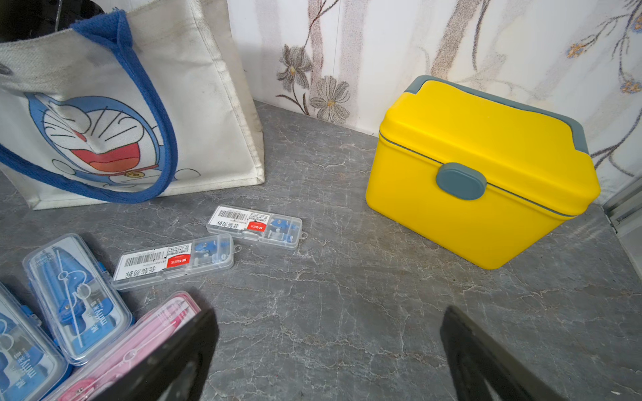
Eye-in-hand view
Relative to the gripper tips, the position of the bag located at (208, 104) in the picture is higher.
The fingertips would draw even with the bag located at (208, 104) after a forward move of 22.6 centimetres.
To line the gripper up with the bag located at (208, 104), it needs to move 14.4 centimetres to the left.
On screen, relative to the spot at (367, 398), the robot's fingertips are higher.
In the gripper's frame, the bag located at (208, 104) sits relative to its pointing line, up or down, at 5.7 centimetres up.
